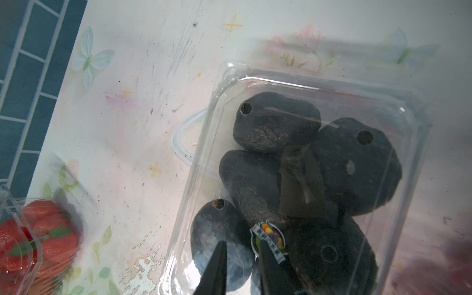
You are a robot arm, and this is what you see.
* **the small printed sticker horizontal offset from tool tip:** right by 16 millimetres
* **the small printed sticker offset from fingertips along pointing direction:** 12 millimetres
